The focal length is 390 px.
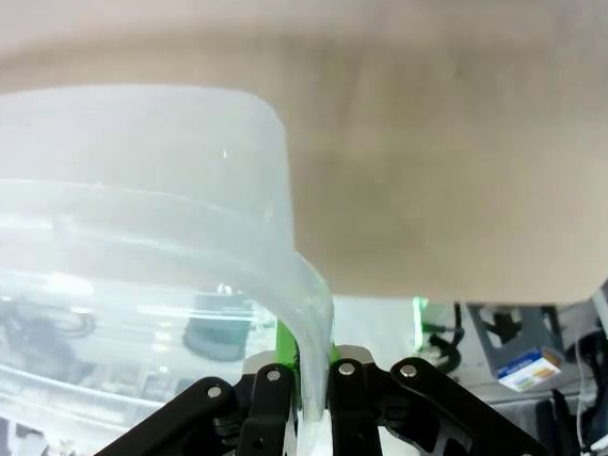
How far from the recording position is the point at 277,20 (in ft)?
0.53

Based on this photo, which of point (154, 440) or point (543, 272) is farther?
point (543, 272)

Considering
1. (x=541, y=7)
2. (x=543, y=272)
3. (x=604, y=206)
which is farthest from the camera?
(x=543, y=272)

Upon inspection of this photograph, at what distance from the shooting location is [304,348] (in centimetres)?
11.2

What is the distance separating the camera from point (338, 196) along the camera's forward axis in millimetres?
228

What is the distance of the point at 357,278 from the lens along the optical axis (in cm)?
27.5

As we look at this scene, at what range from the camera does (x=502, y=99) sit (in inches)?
6.88

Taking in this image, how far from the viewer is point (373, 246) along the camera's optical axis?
253 mm

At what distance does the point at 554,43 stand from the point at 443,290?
0.19 meters

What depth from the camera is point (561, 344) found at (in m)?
1.22

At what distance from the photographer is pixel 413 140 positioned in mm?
197

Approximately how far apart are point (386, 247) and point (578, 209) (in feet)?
0.45

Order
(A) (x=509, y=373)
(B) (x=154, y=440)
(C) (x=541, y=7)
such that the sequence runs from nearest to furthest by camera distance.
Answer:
(B) (x=154, y=440) < (C) (x=541, y=7) < (A) (x=509, y=373)

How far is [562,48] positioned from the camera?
0.490ft

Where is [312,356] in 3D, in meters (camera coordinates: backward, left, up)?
(-0.112, -0.003, -0.038)

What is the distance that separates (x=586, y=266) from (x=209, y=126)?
0.954 ft

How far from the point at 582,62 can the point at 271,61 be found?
0.16 metres

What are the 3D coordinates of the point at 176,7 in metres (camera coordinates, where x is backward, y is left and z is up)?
(-0.156, 0.059, 0.105)

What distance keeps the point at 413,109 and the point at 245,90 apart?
85mm

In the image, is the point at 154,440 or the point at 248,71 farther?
the point at 248,71

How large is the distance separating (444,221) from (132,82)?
0.20m

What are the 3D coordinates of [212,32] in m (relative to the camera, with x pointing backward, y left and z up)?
(-0.165, 0.043, 0.094)

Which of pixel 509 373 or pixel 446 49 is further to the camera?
pixel 509 373
